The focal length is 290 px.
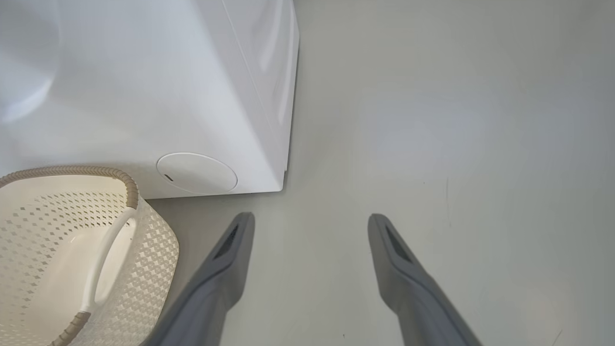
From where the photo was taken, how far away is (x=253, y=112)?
304 millimetres

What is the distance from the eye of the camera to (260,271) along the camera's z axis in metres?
0.381

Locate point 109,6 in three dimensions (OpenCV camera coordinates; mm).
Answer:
(-140, -118, 196)

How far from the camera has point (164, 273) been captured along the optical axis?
1.187 feet

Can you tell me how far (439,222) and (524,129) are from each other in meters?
0.199

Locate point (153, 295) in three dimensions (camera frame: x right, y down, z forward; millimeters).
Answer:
(-186, 149, 339)

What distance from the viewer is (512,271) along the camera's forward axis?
0.329m

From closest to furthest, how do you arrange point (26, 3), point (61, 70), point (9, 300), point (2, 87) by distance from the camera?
point (26, 3)
point (61, 70)
point (2, 87)
point (9, 300)

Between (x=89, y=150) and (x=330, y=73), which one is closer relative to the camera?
(x=89, y=150)

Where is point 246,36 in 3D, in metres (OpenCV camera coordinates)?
(-0.063, -0.141, 0.294)

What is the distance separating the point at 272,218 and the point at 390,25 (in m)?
0.476

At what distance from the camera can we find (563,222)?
0.344m

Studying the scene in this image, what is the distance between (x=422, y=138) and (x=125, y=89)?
390 mm

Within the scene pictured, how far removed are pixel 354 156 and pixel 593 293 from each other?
12.55 inches

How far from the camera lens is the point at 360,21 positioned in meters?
0.627

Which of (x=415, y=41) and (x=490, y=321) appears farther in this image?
(x=415, y=41)

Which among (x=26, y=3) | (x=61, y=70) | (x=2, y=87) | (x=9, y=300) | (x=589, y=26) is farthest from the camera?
(x=589, y=26)

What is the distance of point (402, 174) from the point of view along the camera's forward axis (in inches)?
16.45

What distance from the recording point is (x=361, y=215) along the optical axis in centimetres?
39.7

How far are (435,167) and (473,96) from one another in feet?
0.497

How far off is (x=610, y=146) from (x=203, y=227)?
58.4 centimetres

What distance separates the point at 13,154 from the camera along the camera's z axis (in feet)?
1.173

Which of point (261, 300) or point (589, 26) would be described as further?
point (589, 26)
